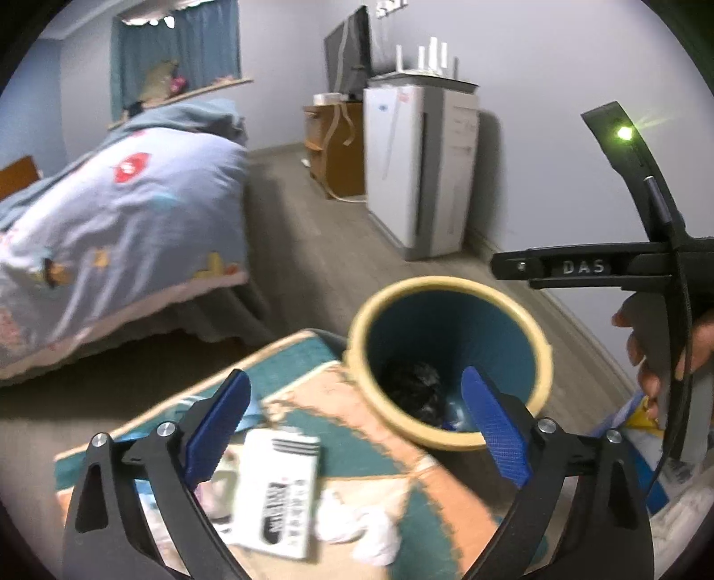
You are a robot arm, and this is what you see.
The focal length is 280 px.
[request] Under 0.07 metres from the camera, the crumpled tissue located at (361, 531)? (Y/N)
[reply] N
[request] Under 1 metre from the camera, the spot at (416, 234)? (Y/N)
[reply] Y
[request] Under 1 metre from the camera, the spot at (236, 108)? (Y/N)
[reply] N
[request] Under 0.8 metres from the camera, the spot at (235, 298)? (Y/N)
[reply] Y
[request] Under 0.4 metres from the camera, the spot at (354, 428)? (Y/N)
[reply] Y
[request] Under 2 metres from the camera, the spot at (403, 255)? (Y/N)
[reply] Y
